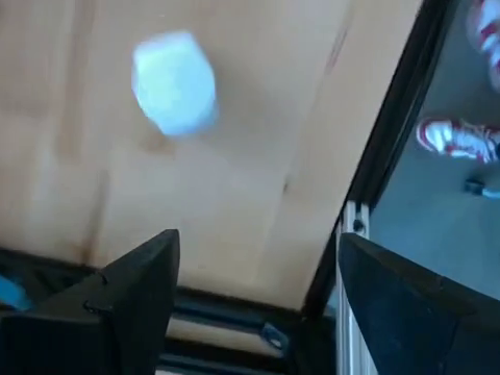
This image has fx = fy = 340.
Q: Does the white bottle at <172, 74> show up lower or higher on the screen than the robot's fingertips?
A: The white bottle at <172, 74> is higher in the image.
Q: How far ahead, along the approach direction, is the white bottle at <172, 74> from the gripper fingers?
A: Estimated 74 mm.
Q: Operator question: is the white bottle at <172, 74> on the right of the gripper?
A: No
